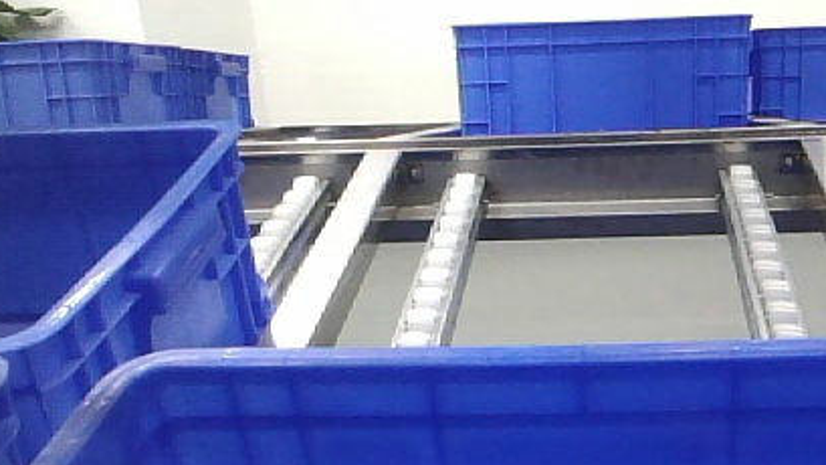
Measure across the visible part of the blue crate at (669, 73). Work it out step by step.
True size ≈ 42.1 cm
Opposite edges: (461, 81), (747, 70)
Apparent size = √((747 - 461)² + (81 - 70)²) = 286 px
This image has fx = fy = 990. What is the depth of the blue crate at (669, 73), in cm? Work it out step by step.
Depth = focal length · true size / apparent size = 990 · 42.1 / 286 = 145.7 cm
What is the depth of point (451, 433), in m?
0.471
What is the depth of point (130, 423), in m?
0.450
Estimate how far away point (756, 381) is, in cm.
45.2
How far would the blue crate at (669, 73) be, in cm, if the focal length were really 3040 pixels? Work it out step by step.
Depth = focal length · true size / apparent size = 3040 · 42.1 / 286 = 447.5 cm
